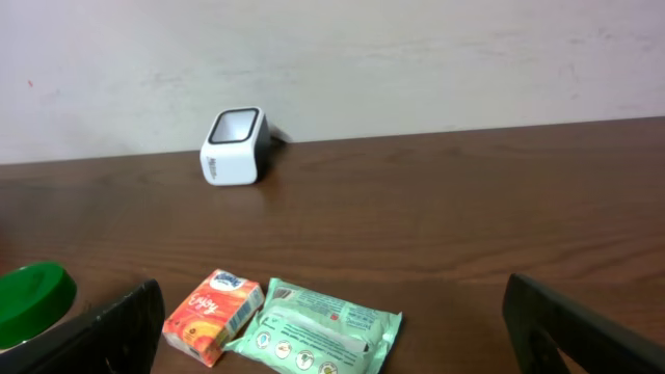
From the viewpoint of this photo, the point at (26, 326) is 236 millimeters away.
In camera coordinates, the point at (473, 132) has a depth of 575 millimeters.
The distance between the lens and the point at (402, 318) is 281 millimeters.
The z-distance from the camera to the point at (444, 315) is 277 millimeters.
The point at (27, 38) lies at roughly 612 millimeters from the camera.
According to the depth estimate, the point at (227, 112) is 568 millimeters from the camera.
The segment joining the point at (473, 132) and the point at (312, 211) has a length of 327 millimeters.
